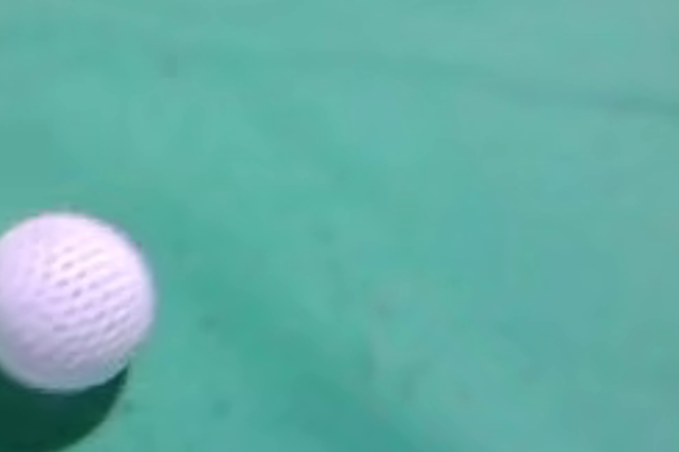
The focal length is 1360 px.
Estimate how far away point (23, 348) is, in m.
0.288
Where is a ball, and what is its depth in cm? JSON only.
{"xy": [67, 298], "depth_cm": 28.7}
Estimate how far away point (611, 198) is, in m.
0.318
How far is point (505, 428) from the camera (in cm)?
29.8
